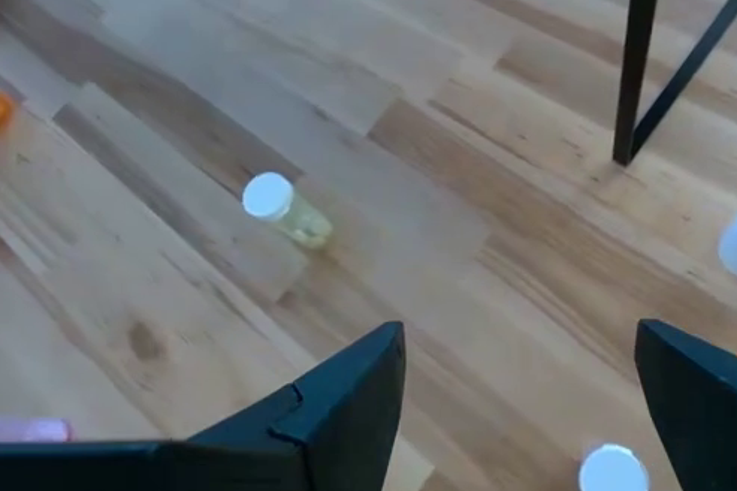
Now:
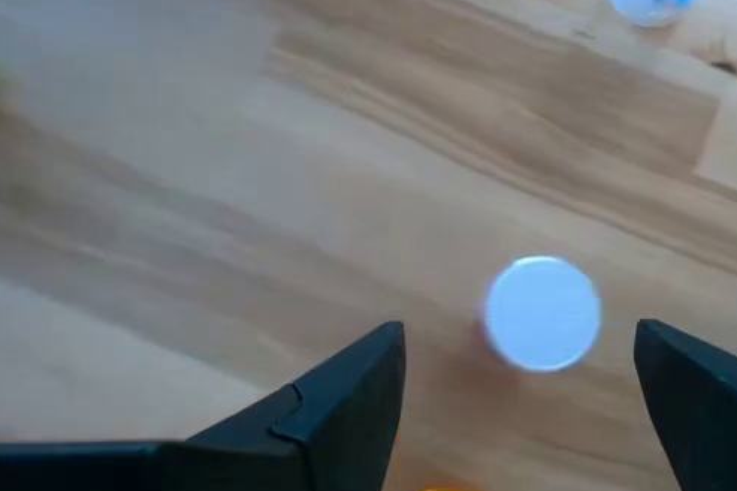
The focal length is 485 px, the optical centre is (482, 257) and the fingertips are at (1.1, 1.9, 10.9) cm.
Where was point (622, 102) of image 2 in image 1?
[712, 328]
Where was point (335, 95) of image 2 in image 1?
[515, 283]
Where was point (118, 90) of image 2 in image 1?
[390, 251]
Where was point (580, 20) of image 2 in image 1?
[694, 264]
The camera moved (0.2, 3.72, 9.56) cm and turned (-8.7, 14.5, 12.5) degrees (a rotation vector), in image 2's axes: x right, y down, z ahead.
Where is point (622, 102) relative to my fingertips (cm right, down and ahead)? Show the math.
Match in image 1: (712, 328)
Lens distortion: small
With the camera's turn undone = (712, 328) rotated by (8.7, -14.5, -12.5) degrees = (576, 217)
Disparity in y = 217 - 102 = 115 px
Pixels from centre = 217 - 257 = -40 px
Depth = (focal length · move down - pixels from centre · move ahead) / disparity = (485 · 3.72 - (-40) · 9.56) / 115 = (1804.2 - (-382.4)) / 115 = 2186.6 / 115 = 19.0 cm
Right of the camera = (x - centre x) · depth / focal length = (622 - 482) · 19.0 / 485 = 5.5 cm
Down from the camera = (y - centre y) · depth / focal length = (102 - 257) · 19.0 / 485 = -6.1 cm
From the fingertips = (right, down, depth) - fingertips = (5.5, -6.1, 19.0) - (1.1, 1.9, 10.9) = (4.4, -8.0, 8.1) cm
Is that point where the fingertips would close? no
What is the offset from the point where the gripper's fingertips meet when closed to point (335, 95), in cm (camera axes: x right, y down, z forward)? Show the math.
Match in image 1: (515, 283)
Lens distortion: small
With the camera's turn undone = (515, 283) rotated by (8.7, -14.5, -12.5) degrees = (389, 215)
Disparity in y = 215 - 95 = 120 px
Pixels from centre = 215 - 257 = -42 px
Depth = (focal length · move down - pixels from centre · move ahead) / disparity = (485 · 3.72 - (-42) · 9.56) / 120 = (1804.2 - (-401.52)) / 120 = 2205.72 / 120 = 18.4 cm
Right of the camera = (x - centre x) · depth / focal length = (335 - 482) · 18.4 / 485 = -5.6 cm
Down from the camera = (y - centre y) · depth / focal length = (95 - 257) · 18.4 / 485 = -6.1 cm
From the fingertips = (right, down, depth) - fingertips = (-5.6, -6.1, 18.4) - (1.1, 1.9, 10.9) = (-6.7, -8.0, 7.5) cm
Is that point where the fingertips would close? no
